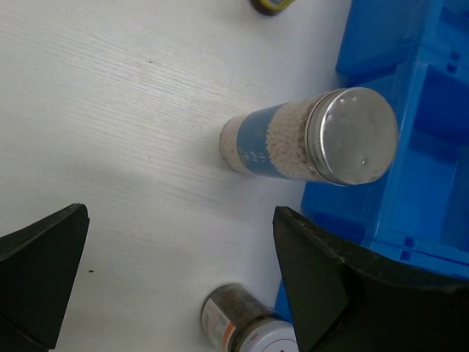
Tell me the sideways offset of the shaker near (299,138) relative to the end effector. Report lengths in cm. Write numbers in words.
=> Right: seven centimetres
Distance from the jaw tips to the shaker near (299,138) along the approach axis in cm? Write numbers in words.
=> Six centimetres
